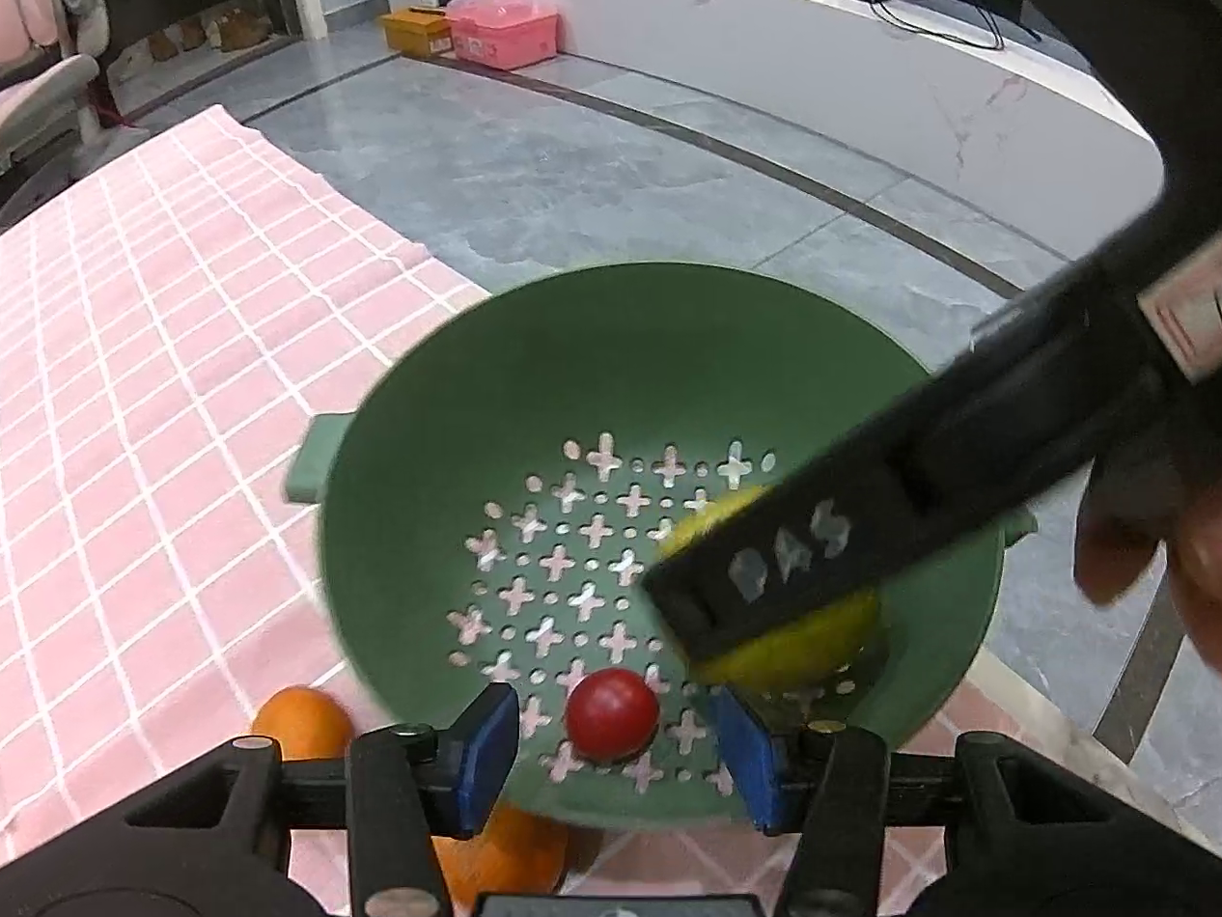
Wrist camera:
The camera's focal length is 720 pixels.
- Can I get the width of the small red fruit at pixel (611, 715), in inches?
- Somewhere near 1.2 in.
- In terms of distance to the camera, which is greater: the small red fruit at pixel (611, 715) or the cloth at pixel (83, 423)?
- That would be the cloth.
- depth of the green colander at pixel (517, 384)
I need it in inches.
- About 10.2 in from the camera.
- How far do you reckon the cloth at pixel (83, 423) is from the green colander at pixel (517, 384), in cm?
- Roughly 28.9 cm.
